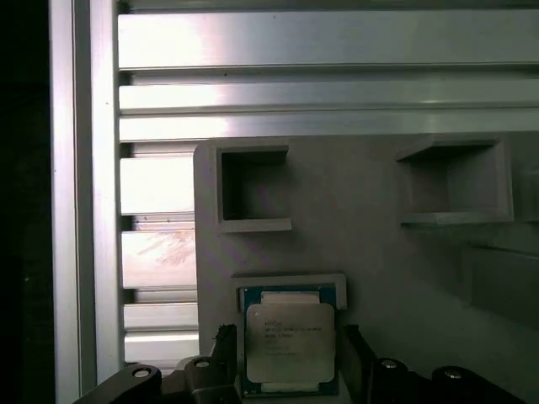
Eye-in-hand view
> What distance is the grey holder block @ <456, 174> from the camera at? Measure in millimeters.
168 millimeters, roughly.
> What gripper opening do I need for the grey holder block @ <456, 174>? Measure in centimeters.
4.9 centimeters, roughly.
